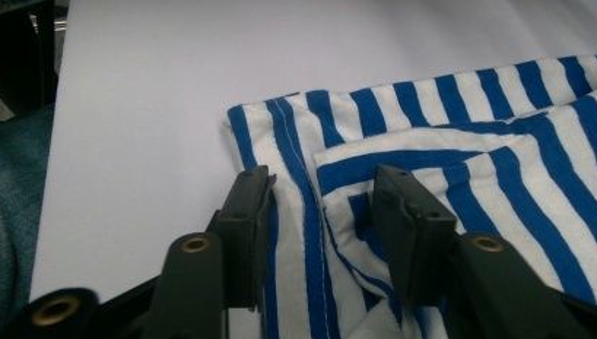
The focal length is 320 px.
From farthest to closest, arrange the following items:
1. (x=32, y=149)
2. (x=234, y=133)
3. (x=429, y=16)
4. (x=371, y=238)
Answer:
(x=32, y=149) > (x=429, y=16) > (x=234, y=133) > (x=371, y=238)

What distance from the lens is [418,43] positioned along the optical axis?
145 mm

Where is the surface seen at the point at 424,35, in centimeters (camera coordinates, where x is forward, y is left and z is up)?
(14.7, -5.8, 6.2)

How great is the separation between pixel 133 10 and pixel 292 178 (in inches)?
4.71

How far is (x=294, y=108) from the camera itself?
12.0 cm

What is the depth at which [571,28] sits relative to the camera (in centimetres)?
15.3

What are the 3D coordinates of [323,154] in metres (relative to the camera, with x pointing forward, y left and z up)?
(0.099, -0.008, 0.005)

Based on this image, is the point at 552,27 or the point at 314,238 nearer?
the point at 314,238

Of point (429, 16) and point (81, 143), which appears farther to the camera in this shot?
point (429, 16)

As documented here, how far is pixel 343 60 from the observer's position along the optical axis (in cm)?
13.9

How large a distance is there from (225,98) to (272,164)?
0.04 meters

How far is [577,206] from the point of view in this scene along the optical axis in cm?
9.9

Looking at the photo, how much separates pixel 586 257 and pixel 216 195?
114mm

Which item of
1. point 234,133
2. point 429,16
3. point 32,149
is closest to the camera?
point 234,133

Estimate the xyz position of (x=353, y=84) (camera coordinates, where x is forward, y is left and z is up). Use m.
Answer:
(0.134, -0.023, 0.036)

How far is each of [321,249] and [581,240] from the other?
0.271 ft

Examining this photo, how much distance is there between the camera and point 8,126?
0.21 metres

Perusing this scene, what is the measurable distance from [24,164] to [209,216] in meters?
0.15

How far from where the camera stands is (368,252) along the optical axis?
0.09m

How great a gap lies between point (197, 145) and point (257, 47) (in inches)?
2.12

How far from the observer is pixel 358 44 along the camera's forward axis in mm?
143

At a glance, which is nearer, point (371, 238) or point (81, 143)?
point (371, 238)

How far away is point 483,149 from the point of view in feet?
0.34
